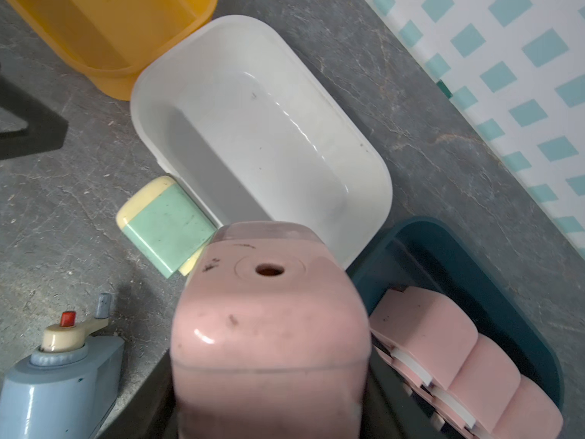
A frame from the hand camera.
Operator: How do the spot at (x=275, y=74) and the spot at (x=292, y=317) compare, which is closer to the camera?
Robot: The spot at (x=292, y=317)
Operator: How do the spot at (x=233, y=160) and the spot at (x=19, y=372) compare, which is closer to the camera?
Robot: The spot at (x=19, y=372)
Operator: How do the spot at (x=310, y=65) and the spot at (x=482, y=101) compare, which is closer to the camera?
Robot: The spot at (x=310, y=65)
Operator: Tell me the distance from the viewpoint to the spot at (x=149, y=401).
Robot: 6.6 centimetres
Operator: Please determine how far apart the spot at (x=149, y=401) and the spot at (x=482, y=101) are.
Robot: 50.7 centimetres
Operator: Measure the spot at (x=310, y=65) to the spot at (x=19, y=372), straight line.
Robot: 39.0 centimetres
